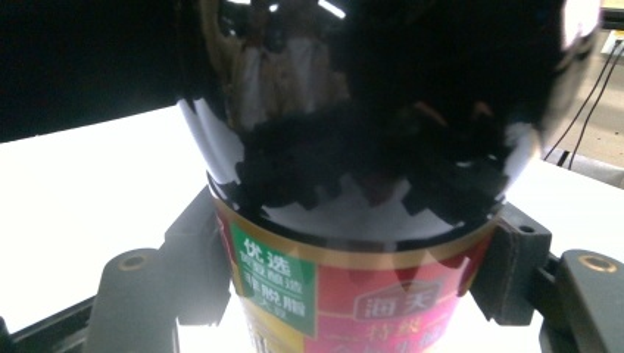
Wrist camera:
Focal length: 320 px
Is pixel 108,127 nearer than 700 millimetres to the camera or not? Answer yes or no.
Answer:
yes
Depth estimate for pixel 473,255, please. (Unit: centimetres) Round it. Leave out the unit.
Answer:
6
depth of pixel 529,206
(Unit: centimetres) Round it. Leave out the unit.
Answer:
25
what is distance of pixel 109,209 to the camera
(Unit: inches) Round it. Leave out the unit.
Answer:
10
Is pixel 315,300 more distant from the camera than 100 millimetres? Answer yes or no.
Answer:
no
